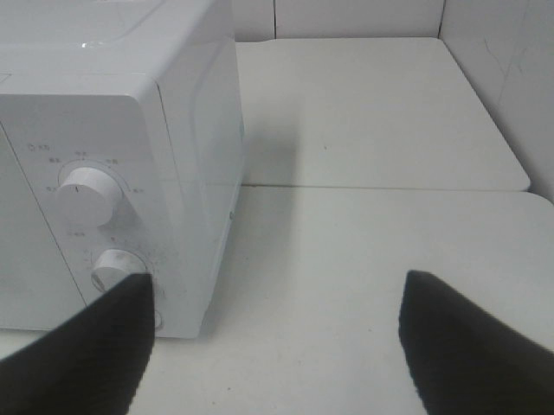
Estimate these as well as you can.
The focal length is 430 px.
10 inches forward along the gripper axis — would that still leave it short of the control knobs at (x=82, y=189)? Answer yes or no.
No.

